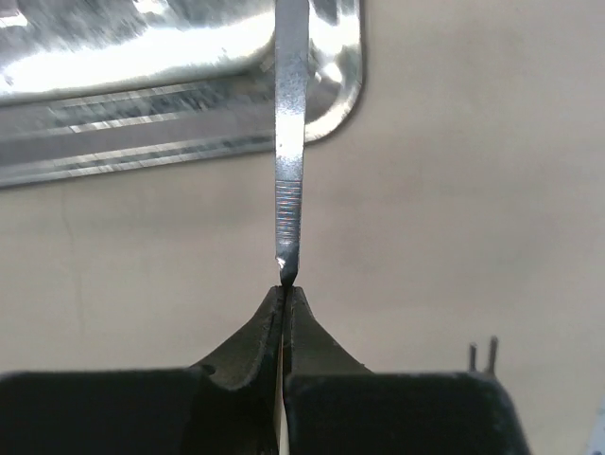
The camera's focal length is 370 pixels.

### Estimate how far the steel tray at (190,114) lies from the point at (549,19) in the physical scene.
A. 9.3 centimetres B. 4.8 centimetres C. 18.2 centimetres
C

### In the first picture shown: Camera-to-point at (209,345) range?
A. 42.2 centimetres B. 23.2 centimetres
B

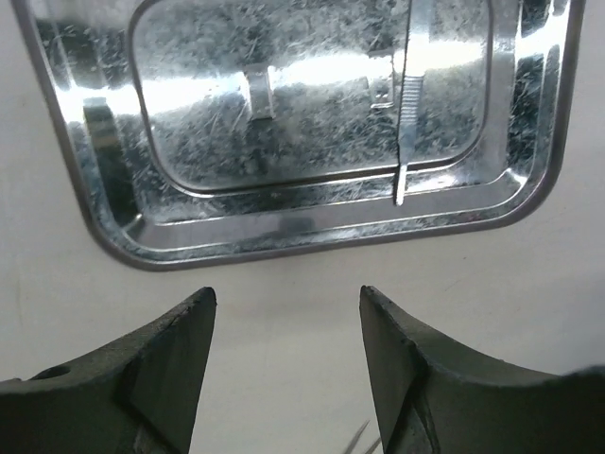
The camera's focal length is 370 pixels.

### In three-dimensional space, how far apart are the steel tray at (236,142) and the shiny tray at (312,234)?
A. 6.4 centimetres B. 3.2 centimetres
A

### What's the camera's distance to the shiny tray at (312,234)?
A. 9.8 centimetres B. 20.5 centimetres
B

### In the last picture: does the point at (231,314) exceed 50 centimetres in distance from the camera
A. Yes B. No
B

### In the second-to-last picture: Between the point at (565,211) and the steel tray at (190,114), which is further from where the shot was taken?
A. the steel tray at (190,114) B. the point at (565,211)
B

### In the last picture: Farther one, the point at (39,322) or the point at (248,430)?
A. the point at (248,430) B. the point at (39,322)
A

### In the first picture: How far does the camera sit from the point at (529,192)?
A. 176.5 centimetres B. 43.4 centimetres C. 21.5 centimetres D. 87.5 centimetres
C

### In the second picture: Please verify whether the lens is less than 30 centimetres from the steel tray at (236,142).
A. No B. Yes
B

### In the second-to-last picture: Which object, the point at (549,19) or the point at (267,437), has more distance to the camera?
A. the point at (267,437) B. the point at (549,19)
B

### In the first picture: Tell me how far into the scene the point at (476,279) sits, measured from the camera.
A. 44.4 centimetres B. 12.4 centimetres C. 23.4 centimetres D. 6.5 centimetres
C

